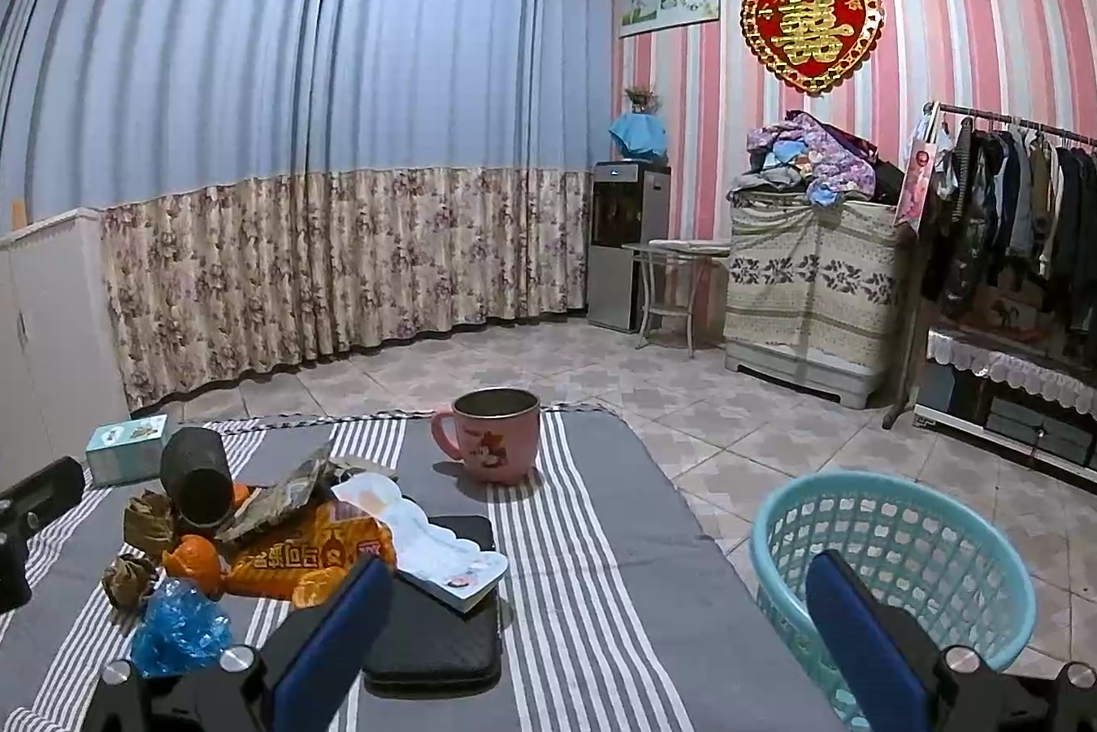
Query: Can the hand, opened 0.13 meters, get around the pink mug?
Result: yes
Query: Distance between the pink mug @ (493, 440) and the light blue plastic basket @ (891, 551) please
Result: Measured point to point, the pink mug and the light blue plastic basket are 0.394 meters apart.
